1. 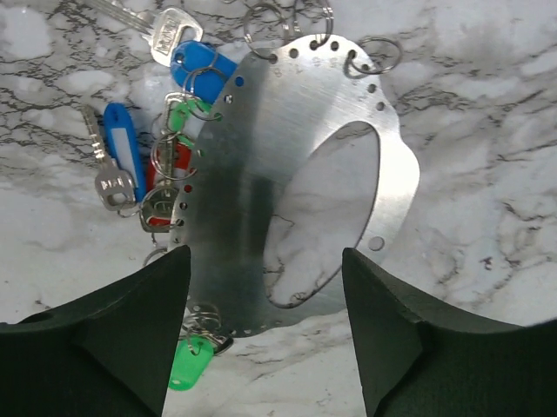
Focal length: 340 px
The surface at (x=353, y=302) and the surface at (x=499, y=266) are 12.7 cm apart.
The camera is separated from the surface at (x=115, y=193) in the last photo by 17.5 cm.
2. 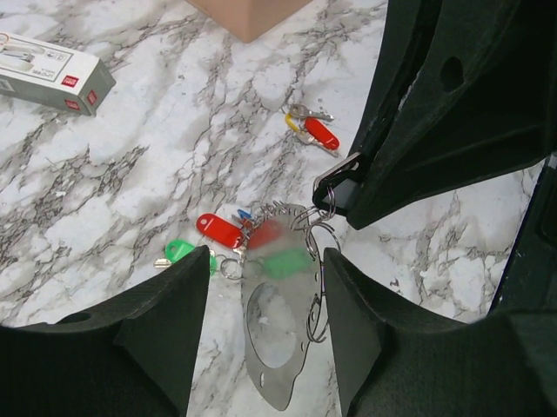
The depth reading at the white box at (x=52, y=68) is 33.3 cm.
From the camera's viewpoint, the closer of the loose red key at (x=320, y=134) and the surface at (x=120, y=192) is the surface at (x=120, y=192).
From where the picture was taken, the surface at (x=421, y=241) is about 35.4 cm away.
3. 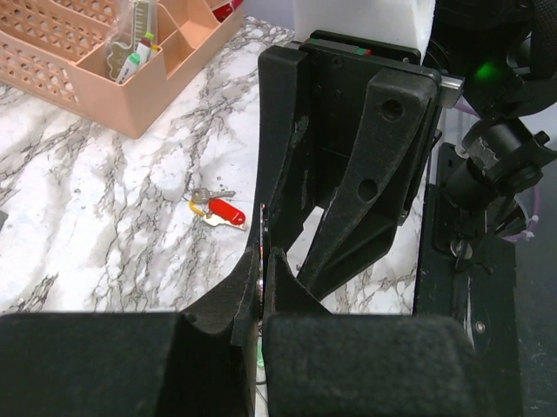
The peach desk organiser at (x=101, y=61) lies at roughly 40.8 cm from the camera.
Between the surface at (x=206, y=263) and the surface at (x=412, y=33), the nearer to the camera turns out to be the surface at (x=412, y=33).
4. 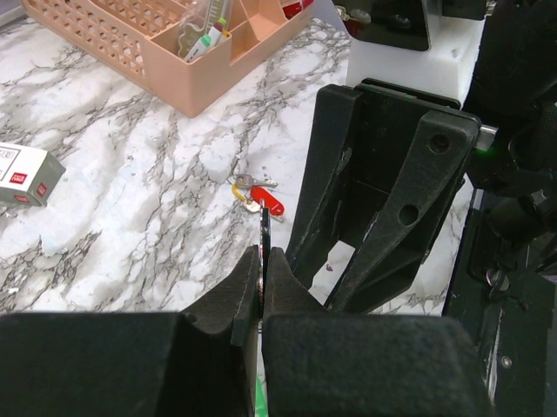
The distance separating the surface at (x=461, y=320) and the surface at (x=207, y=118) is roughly 41.2 cm.
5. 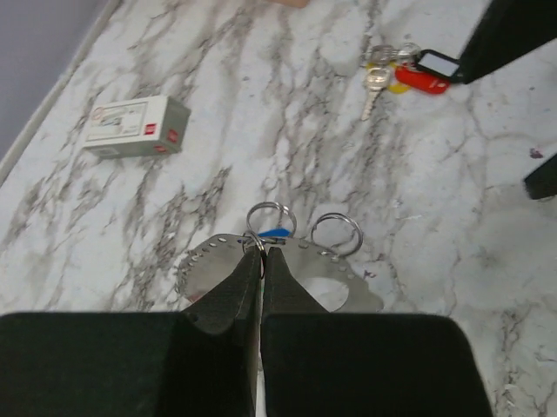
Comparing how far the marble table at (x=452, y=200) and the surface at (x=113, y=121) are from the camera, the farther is the surface at (x=113, y=121).
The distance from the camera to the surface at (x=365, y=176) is 28.9 cm.
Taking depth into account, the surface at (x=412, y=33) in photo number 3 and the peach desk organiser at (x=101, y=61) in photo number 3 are 40.3 cm apart.
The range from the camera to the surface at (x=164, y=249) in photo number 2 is 31.0 cm.
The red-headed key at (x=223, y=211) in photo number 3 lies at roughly 41.2 cm from the camera.
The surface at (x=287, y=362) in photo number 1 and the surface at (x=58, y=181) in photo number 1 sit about 17.2 cm from each other.
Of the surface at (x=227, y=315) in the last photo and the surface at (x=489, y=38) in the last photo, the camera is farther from the surface at (x=489, y=38) in the last photo.
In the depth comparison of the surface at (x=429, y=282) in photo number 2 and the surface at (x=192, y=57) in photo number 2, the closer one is the surface at (x=429, y=282) in photo number 2.
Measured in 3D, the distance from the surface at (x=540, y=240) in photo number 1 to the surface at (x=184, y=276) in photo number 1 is 19.8 cm.
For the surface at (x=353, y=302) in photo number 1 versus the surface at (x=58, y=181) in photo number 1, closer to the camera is the surface at (x=353, y=302) in photo number 1.
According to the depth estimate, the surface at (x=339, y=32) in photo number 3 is 14.4 cm from the camera.
